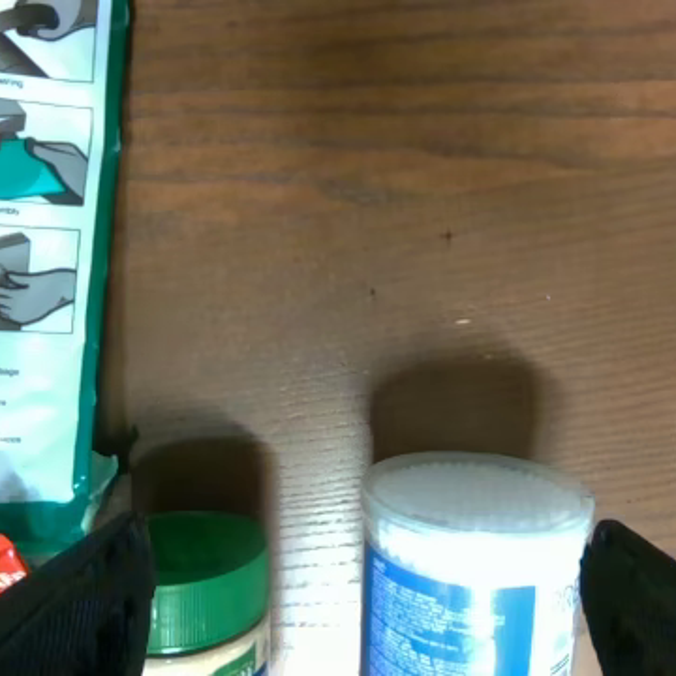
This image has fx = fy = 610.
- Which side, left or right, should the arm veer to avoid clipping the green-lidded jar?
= right
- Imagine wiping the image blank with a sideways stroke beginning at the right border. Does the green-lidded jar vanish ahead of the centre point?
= no
